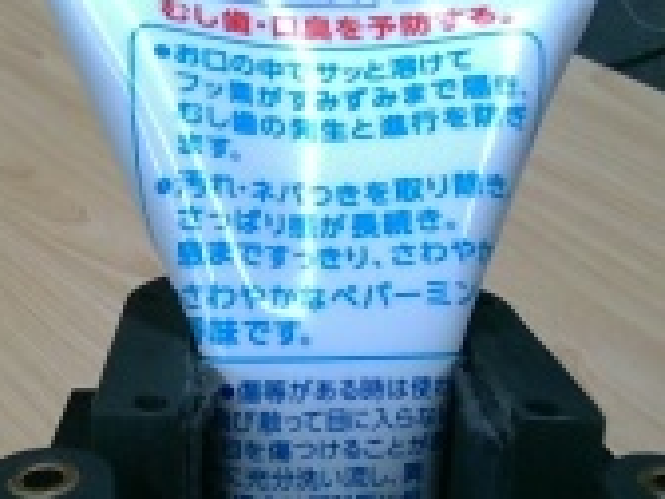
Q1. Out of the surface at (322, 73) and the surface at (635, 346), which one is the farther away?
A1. surface at (635, 346)

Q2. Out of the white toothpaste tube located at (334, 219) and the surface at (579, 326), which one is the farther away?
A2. surface at (579, 326)

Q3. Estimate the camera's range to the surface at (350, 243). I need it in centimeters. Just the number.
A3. 8.5

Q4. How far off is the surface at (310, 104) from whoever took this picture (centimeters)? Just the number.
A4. 8.4

